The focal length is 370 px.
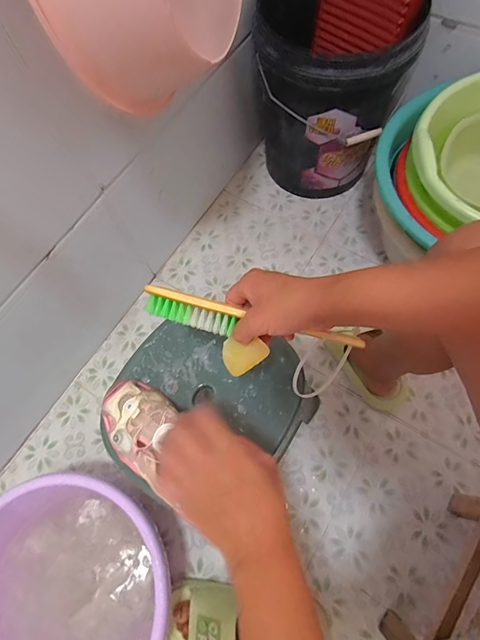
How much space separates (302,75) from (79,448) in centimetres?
84.5

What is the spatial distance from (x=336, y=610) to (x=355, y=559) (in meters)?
0.09

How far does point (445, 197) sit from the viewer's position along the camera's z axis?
2.056 ft

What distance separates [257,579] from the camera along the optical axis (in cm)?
26.4

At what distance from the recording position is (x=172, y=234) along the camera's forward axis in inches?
36.45

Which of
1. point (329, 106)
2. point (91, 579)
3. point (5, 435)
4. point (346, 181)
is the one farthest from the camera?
point (346, 181)

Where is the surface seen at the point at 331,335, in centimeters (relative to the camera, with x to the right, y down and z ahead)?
(8.3, 1.4, 33.2)

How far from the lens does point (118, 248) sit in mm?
762

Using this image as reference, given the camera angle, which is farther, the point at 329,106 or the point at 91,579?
the point at 329,106

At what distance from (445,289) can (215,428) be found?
0.685 feet

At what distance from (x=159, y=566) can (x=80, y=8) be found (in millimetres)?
681

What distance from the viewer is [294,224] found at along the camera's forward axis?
951 millimetres

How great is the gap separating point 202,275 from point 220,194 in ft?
0.85

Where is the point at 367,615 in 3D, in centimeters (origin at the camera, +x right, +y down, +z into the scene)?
(22.0, 51.2, 63.4)

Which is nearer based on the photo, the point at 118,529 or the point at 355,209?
the point at 118,529

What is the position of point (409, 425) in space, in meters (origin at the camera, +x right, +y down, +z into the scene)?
(0.342, 0.213, 0.738)

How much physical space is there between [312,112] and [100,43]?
0.49m

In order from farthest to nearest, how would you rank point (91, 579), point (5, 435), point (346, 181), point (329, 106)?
1. point (346, 181)
2. point (5, 435)
3. point (329, 106)
4. point (91, 579)

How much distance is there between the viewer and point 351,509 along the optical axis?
2.287 feet

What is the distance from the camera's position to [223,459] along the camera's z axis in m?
0.30

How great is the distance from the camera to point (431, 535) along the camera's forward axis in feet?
2.20

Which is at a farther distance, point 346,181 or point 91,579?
point 346,181

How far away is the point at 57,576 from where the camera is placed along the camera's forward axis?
2.040ft
